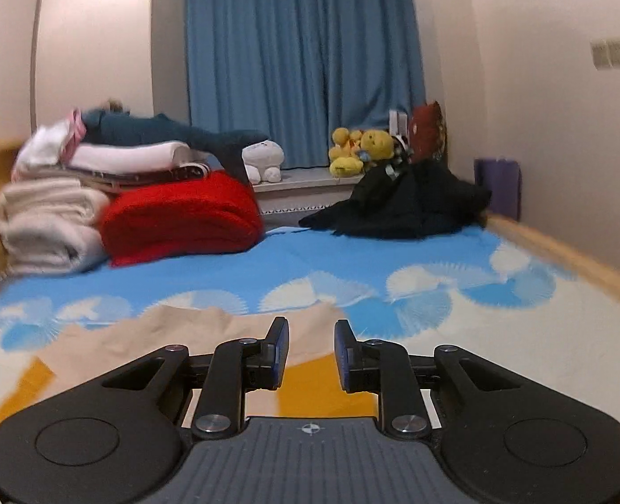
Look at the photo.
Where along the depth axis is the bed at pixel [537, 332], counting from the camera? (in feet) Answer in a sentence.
I'd say 1.6 feet.
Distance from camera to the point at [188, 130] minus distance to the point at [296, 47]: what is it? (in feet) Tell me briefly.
About -2.6 feet.
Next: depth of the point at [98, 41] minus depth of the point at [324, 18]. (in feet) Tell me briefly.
-2.3 feet, approximately.
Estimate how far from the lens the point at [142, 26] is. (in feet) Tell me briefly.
4.2 feet or so.
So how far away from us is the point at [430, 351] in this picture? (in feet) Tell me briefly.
1.7 feet, roughly.
